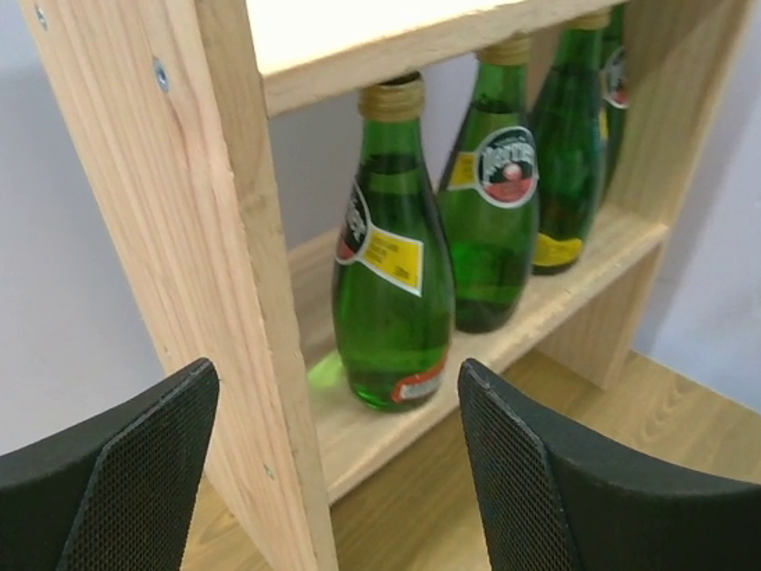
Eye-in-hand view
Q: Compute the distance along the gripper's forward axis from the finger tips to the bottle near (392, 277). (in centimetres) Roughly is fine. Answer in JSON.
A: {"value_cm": 9}
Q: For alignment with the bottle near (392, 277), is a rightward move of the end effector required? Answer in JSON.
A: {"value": true}
